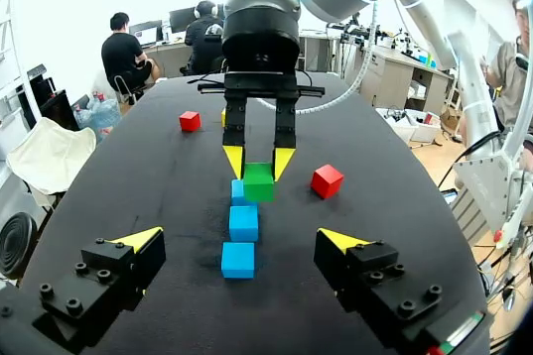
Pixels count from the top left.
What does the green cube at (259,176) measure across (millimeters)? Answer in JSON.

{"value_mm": 30}

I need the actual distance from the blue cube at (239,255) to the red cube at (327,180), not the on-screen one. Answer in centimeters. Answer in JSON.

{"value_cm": 14.5}

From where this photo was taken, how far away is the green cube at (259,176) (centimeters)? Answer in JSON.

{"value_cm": 21.5}

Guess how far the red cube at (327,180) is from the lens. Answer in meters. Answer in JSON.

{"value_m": 0.250}

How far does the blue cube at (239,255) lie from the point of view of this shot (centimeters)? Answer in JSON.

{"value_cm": 18.3}

